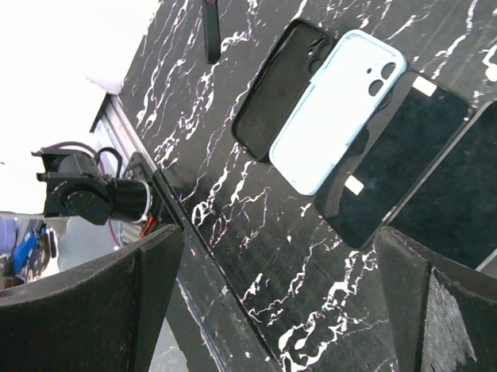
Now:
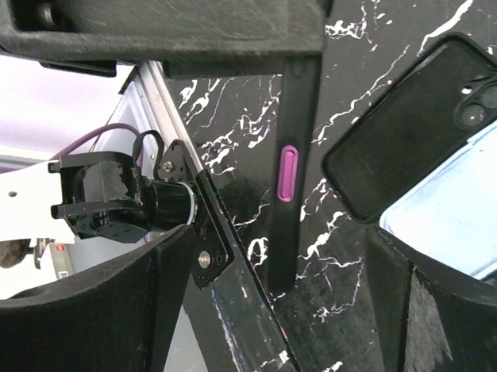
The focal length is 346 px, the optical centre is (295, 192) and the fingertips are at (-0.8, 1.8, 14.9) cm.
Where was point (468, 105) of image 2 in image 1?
[312, 61]
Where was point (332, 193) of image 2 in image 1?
[242, 150]
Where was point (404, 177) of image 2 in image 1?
[281, 120]
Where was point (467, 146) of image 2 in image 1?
[311, 84]
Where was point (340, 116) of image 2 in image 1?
[242, 95]
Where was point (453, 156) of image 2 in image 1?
[305, 94]
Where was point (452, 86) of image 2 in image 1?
[301, 52]
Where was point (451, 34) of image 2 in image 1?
[297, 21]
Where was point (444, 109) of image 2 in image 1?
[299, 68]
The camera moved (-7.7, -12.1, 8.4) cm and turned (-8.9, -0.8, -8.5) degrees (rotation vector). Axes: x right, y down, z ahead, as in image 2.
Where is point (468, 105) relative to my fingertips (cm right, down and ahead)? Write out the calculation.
Match in image 1: (312, 61)
Lens distortion: small
With the camera's turn undone = (312, 61) rotated by (8.9, 0.8, 8.5) degrees = (343, 0)
Parallax in x = 343 - 468 = -125 px
Pixels from centre = 343 - 295 = 48 px
Depth = (focal length * move right - pixels from centre * move ahead) / parallax = (346 * (-7.7) - 48 * 8.4) / (-125) = (-2664.2 - 403.2) / (-125) = -3067.4 / (-125) = 24.5 cm
Right of the camera: about 12.4 cm
Down from the camera: about -6.3 cm
Offset = (right, down, depth) - fingertips = (12.4, -6.3, 24.5) - (-0.8, 1.8, 14.9) = (13.2, -8.1, 9.6) cm
Between the fingers? no
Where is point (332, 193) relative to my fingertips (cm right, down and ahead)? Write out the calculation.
Match in image 1: (242, 150)
Lens distortion: small
With the camera's turn undone = (242, 150) rotated by (8.9, 0.8, 8.5) degrees = (256, 87)
Parallax in y = 87 - 193 = -106 px
Pixels from centre = 87 - 192 = -105 px
Depth = (focal length * move down - pixels from centre * move ahead) / parallax = (346 * (-12.1) - (-105) * 8.4) / (-106) = (-4186.6 - (-882)) / (-106) = -3304.6 / (-106) = 31.2 cm
Right of the camera = (x - centre x) * depth / focal length = (332 - 295) * 31.2 / 346 = 3.3 cm
Down from the camera = (y - centre y) * depth / focal length = (193 - 192) * 31.2 / 346 = 0.1 cm
Offset = (right, down, depth) - fingertips = (3.3, 0.1, 31.2) - (-0.8, 1.8, 14.9) = (4.1, -1.7, 16.3) cm
Between the fingers? no
